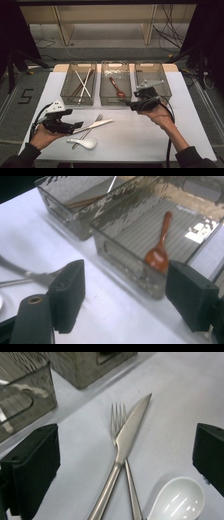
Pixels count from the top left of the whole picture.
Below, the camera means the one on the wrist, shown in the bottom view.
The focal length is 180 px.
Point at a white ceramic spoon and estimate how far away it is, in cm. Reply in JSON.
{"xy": [178, 502], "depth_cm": 19.0}
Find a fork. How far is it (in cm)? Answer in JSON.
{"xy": [116, 415], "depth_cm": 26.0}
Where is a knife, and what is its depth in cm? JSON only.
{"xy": [127, 433], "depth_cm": 23.7}
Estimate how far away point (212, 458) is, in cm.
8.4
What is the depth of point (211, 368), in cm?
34.4
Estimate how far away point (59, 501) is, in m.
0.191
